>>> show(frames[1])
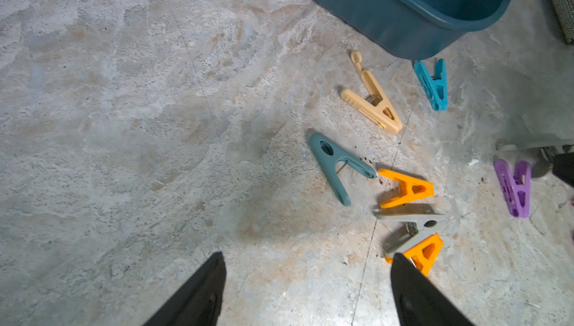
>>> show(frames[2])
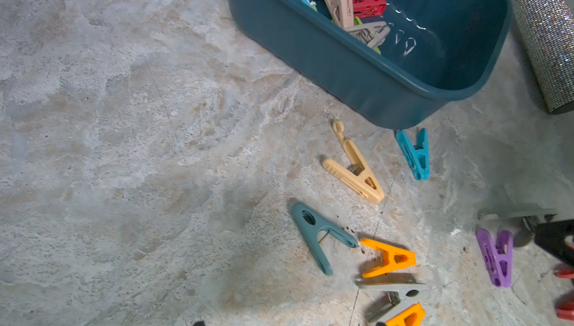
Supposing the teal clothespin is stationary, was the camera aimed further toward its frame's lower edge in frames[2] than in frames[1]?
No.
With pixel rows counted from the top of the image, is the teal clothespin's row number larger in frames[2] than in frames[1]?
Yes.
